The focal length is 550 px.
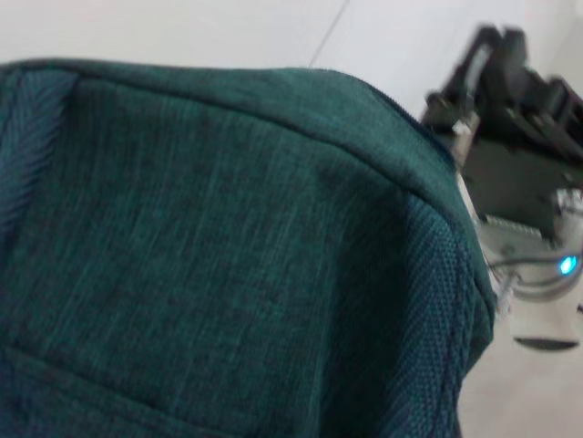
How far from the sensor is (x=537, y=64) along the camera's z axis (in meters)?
1.531

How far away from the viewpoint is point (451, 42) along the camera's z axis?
3.311ft

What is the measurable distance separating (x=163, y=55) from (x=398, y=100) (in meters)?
0.528

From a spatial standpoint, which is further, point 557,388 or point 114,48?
point 557,388

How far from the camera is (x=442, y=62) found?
101.9 centimetres

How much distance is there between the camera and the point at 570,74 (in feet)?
5.442

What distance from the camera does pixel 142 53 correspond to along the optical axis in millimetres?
500

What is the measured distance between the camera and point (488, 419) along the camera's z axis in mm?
1491

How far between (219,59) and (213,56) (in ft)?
0.034

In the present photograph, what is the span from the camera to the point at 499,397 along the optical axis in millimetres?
1495

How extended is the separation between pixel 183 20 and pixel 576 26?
156.7 centimetres

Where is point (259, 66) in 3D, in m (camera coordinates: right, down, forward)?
(-0.030, -0.175, 0.628)

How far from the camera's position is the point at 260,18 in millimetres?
596

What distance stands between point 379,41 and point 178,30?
0.382 metres

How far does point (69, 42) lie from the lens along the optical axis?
17.40 inches

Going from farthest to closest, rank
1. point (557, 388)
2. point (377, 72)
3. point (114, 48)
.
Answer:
point (557, 388) > point (377, 72) > point (114, 48)

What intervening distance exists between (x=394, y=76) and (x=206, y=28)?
17.09 inches

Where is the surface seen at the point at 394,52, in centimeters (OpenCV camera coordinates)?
(16.9, -26.0, 86.0)

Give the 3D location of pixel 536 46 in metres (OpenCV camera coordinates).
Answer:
(0.652, -0.454, 1.453)

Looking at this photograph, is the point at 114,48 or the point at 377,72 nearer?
the point at 114,48

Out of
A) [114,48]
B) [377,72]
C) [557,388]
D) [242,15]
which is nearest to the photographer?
[114,48]

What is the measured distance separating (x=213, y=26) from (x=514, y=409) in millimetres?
1335
